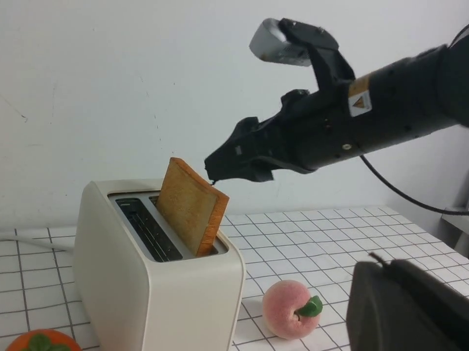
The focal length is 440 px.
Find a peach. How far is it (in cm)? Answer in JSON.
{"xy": [291, 310], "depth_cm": 58.3}
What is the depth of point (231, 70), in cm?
77.8
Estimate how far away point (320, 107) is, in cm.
34.8
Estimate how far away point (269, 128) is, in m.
0.377
